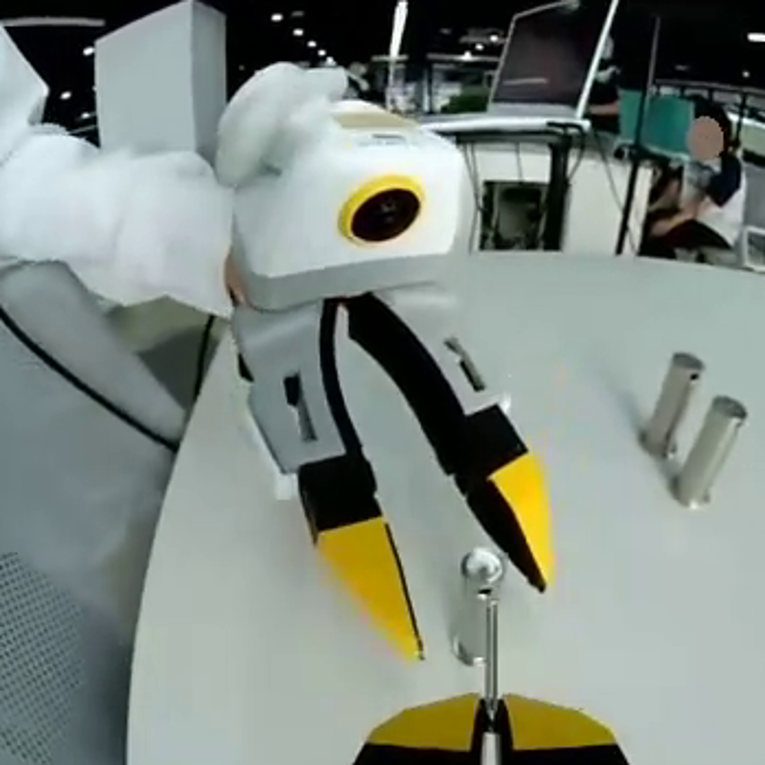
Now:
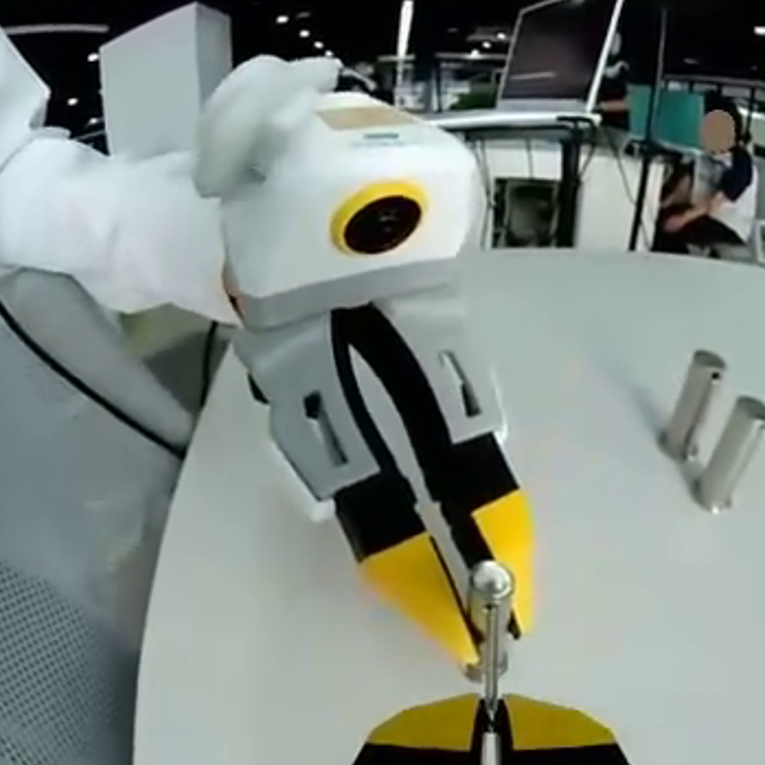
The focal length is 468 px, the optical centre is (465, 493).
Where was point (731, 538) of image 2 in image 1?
[710, 534]
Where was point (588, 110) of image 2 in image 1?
[578, 116]
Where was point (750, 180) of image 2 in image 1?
[738, 186]
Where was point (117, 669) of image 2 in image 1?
[109, 661]
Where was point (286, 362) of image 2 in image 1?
[286, 358]
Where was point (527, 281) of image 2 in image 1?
[514, 284]
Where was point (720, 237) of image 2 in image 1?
[707, 242]
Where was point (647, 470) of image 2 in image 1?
[629, 467]
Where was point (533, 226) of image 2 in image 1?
[521, 228]
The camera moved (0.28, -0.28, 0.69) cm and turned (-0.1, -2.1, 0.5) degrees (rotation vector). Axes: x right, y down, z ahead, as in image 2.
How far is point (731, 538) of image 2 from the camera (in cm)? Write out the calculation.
Match in image 1: (710, 534)
Lens distortion: too large to triangulate
Depth: about 21.5 cm
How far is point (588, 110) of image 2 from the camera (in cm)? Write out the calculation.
Match in image 1: (578, 116)
Lens distortion: too large to triangulate
Depth: about 44.9 cm
